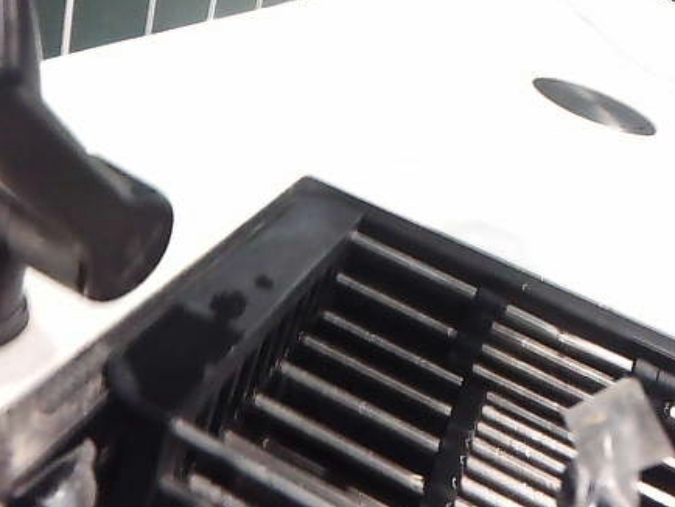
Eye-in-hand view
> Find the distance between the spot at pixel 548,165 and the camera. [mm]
645
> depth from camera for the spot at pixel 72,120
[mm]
406
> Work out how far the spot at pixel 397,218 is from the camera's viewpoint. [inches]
18.2
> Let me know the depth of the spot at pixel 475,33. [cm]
101.5
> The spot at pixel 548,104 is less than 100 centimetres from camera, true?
Yes
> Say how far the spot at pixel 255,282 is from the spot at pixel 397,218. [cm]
13.8
